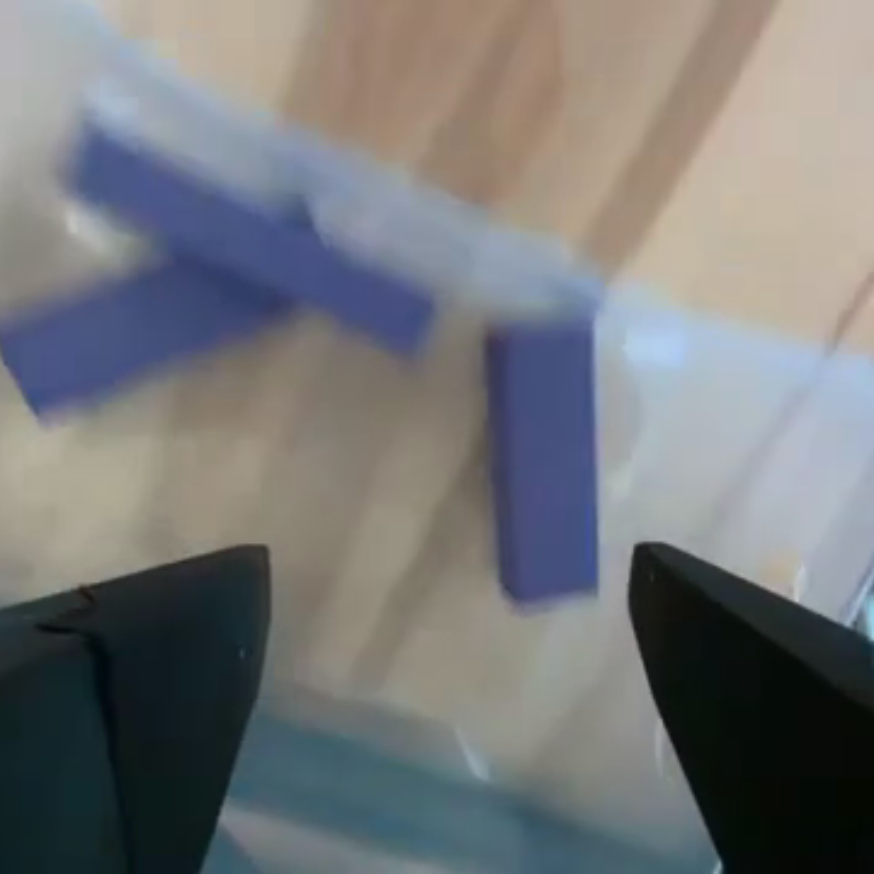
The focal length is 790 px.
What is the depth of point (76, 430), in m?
0.197
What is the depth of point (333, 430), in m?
0.210
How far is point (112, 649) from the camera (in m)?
0.064
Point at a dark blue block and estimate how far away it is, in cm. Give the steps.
Position in the image: (535, 353)
Edge pixels: (538, 324), (548, 599)
Size in pixels = √((548 - 538)² + (599 - 324)²) = 275 px
Real size ≈ 7.5 cm
Depth = focal length · real size / size in pixels = 790 · 7.5 / 275 = 21.5 cm
